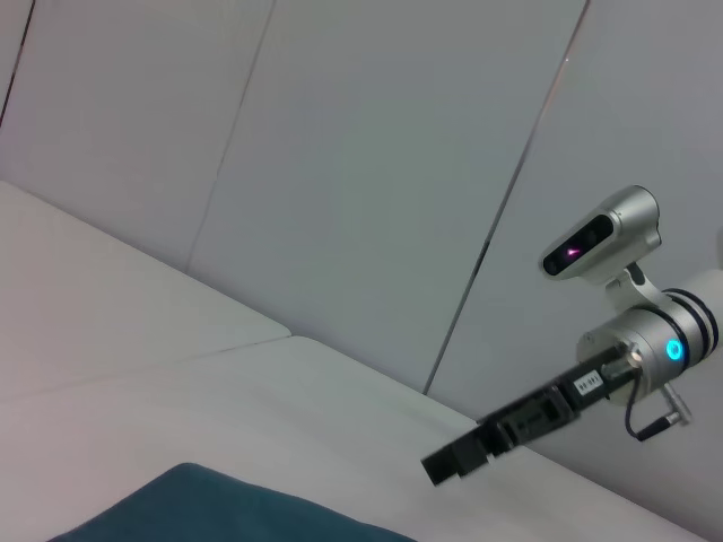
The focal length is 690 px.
Q1. How far does the surface at <599, 428> lie from the point of view of this shot? (Unit: cm)
A1. 79.1 centimetres.

Q2. Estimate how far from the lens the surface at <681, 224> is. (Unit: cm)
A2. 75.7 centimetres.

Q3. distance from camera to the surface at <202, 410>? (Unit: cm)
A3. 57.9 centimetres.

